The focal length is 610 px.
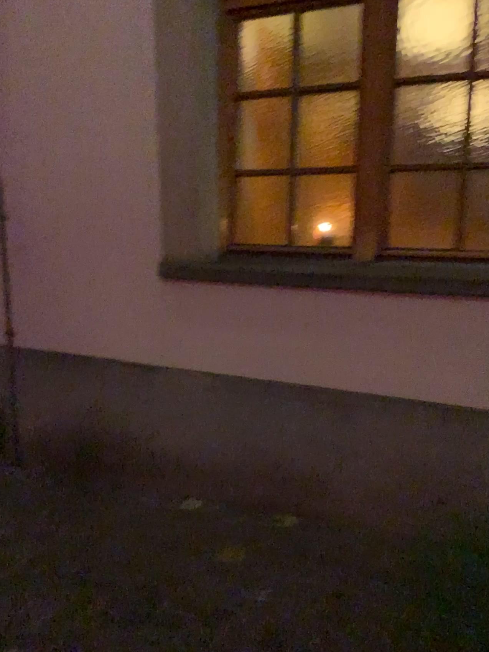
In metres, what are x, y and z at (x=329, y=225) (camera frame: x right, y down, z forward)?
(0.36, -0.42, 2.57)

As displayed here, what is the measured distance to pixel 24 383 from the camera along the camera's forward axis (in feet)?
10.5

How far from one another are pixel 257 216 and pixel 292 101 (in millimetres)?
498

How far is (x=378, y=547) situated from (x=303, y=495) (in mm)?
385

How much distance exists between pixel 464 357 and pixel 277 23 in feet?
5.10

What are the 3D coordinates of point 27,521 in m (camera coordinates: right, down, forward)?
(-0.95, 0.85, 2.65)

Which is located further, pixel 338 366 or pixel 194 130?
pixel 194 130

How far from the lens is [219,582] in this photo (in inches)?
83.8

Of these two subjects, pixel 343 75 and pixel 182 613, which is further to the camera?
pixel 343 75

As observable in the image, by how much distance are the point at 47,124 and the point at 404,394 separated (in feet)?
6.68

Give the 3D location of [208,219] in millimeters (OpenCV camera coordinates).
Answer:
(-158, -470, 2698)

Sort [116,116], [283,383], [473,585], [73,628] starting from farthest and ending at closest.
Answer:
[116,116], [283,383], [473,585], [73,628]

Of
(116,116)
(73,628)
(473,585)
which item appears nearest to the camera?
(73,628)

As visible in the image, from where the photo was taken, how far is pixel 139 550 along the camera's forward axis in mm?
2378

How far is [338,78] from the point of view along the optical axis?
2.46 m

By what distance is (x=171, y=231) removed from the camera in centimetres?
267

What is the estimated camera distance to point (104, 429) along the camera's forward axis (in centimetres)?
300

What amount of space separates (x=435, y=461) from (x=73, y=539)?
58.2 inches

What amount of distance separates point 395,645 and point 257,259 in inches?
60.2

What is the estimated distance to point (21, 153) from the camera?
2989 millimetres

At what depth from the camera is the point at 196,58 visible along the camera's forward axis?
262 cm

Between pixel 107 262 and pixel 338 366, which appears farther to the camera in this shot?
pixel 107 262

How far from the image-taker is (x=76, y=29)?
2.71m
